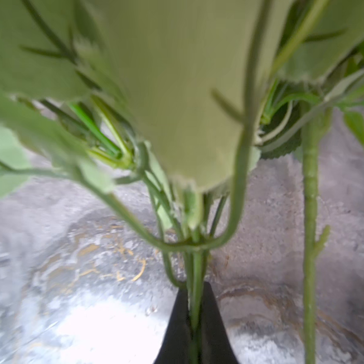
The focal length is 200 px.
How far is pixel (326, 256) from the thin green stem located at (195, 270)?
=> 7.5cm
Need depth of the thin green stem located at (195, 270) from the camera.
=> 8.3cm
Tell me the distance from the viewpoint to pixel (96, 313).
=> 12.2cm
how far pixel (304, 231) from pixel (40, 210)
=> 15.9cm
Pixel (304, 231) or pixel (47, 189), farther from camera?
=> pixel (47, 189)
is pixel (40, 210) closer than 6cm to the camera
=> no
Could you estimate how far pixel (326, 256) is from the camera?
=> 10.5cm
